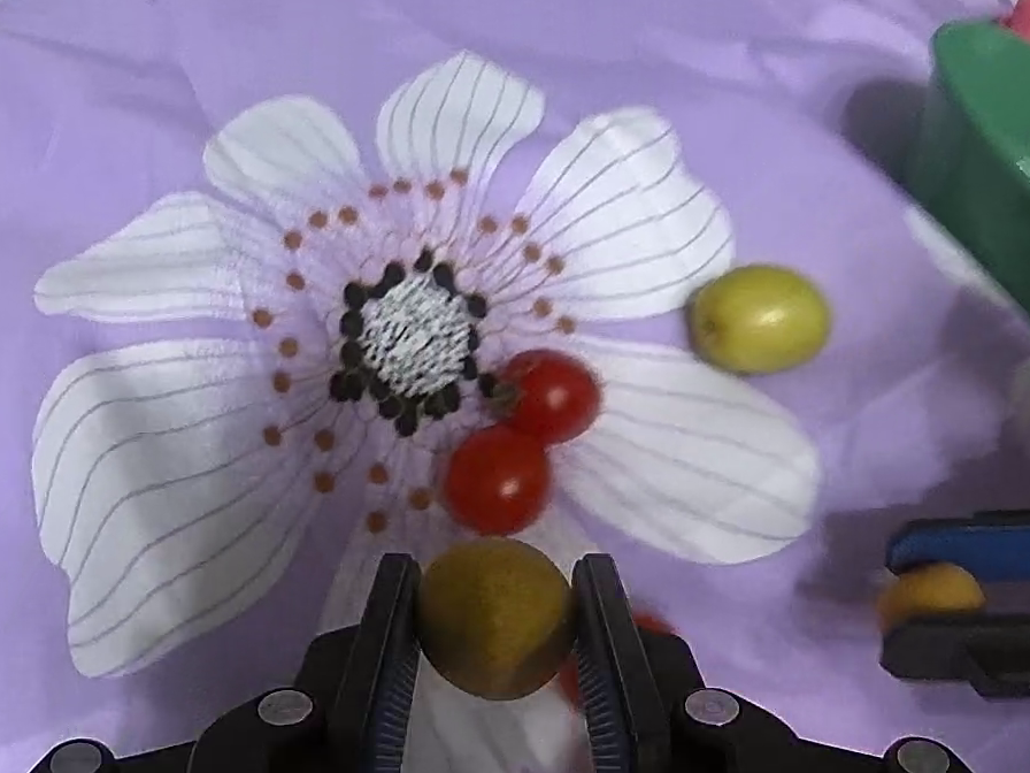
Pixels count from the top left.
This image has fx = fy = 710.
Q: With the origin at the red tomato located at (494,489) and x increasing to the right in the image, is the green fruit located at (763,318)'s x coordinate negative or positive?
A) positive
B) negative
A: A
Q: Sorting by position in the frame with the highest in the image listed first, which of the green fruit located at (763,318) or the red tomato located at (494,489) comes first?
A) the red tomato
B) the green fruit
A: B
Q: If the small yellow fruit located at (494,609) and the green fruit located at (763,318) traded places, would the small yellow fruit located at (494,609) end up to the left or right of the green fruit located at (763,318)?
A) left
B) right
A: B
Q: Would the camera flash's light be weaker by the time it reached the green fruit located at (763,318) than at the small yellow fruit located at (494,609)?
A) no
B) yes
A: B
